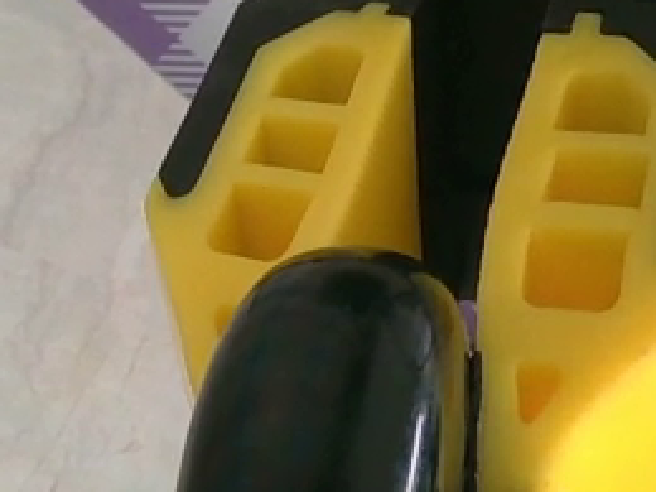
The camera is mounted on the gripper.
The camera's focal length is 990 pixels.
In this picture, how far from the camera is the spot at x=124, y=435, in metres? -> Maybe 0.490 m.
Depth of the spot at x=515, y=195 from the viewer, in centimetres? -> I'd say 11.0 cm.
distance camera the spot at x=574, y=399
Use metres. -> It's 0.095 m away.
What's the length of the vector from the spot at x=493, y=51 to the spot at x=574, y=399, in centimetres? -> Best guess: 7.2 cm.
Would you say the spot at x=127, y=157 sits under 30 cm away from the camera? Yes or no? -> no
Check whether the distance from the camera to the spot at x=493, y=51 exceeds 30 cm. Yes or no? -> no
